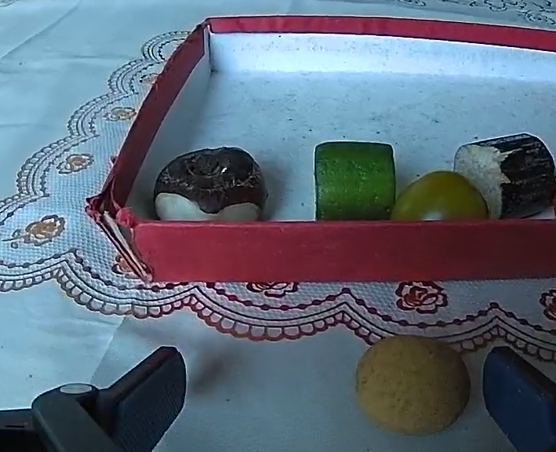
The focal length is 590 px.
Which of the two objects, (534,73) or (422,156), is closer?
(422,156)

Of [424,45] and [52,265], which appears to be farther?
[424,45]

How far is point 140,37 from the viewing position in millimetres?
417

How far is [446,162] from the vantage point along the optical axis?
0.269m

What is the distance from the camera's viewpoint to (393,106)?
12.40 inches

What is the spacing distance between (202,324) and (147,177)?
7.0cm

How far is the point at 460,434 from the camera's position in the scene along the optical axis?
15.4 cm

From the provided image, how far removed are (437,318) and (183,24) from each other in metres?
0.334

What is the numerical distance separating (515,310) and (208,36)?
0.236 m

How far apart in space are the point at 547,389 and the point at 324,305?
102 mm

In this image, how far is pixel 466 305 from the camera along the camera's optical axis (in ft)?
0.642

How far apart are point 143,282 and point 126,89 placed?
173mm

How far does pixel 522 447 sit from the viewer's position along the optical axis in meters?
0.108

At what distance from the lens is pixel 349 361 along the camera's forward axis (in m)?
0.179

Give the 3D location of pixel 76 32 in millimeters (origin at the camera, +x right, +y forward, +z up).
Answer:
(-165, 437, 154)

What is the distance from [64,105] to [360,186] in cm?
20.2

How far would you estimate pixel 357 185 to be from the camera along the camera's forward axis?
0.210 m

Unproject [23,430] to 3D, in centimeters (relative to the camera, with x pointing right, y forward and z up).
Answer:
(-4.4, 9.1, -3.5)

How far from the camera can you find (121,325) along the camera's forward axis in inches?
7.51

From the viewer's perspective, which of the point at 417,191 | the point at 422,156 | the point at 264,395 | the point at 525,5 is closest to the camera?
the point at 264,395

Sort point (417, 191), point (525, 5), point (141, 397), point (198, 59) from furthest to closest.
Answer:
point (525, 5) → point (198, 59) → point (417, 191) → point (141, 397)

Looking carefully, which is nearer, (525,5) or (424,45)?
(424,45)

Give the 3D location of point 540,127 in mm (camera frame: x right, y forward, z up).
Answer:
(142, 294, 54)
